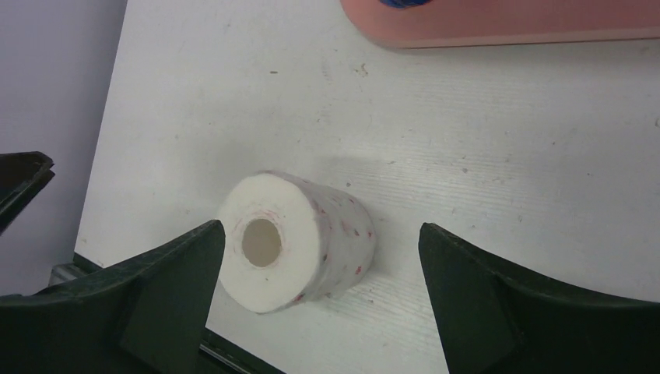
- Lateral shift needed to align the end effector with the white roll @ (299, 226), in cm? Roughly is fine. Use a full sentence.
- The lateral move that lines the hand up with the white roll @ (299, 226) is 2 centimeters to the left.
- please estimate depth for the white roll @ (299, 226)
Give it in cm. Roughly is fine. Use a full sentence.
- The range from the camera to the white roll @ (299, 226) is 26 centimeters.
